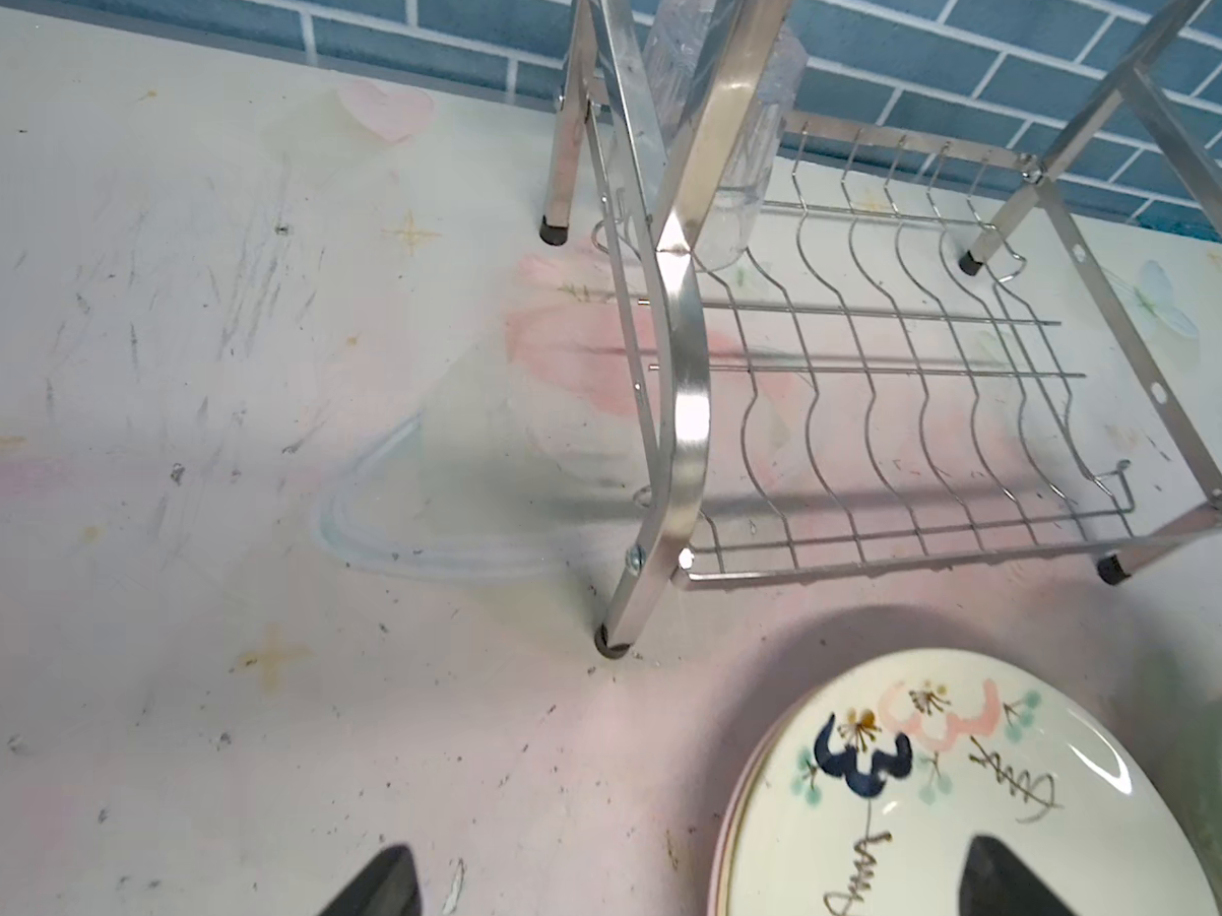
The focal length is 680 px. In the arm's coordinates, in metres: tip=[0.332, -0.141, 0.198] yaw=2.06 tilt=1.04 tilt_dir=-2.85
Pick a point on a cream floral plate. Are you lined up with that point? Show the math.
Cream floral plate: pixel (930, 751)
Going straight down, the gripper lands at: (510, 904)
Offset right in the picture ≈ 0.163 m
Offset up in the picture ≈ 0.050 m
Picture right, in the arm's axes = (cos(yaw), sin(yaw)) = (cos(2.06), sin(2.06)) = (-0.470, 0.883)
Picture up, in the arm's axes = (-sin(yaw), cos(yaw)) = (-0.883, -0.470)
Move = offset right * picture right + offset up * picture up = 0.163 * (-0.470, 0.883) + 0.050 * (-0.883, -0.470) = (-0.121, 0.120) m
New position = tip + move = (0.332, -0.141) + (-0.121, 0.120) = (0.211, -0.021) m
Distance to move = sqrt((-0.121)^2 + 0.120^2) = 0.170 m
Lined up (within 0.02 m)? 0.170 >= 0.02, so no
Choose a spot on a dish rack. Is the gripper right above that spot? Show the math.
Dish rack: pixel (870, 336)
Going straight down, the gripper lands at: (510, 904)
Offset right in the picture ≈ 0.191 m
Offset up in the picture ≈ 0.296 m
Picture right, in the arm's axes = (cos(yaw), sin(yaw)) = (cos(2.06), sin(2.06)) = (-0.470, 0.883)
Picture up, in the arm's axes = (-sin(yaw), cos(yaw)) = (-0.883, -0.470)
Move = offset right * picture right + offset up * picture up = 0.191 * (-0.470, 0.883) + 0.296 * (-0.883, -0.470) = (-0.351, 0.030) m
New position = tip + move = (0.332, -0.141) + (-0.351, 0.030) = (-0.019, -0.111) m
Distance to move = sqrt((-0.351)^2 + 0.030^2) = 0.352 m
Lined up (within 0.02 m)? 0.352 >= 0.02, so no
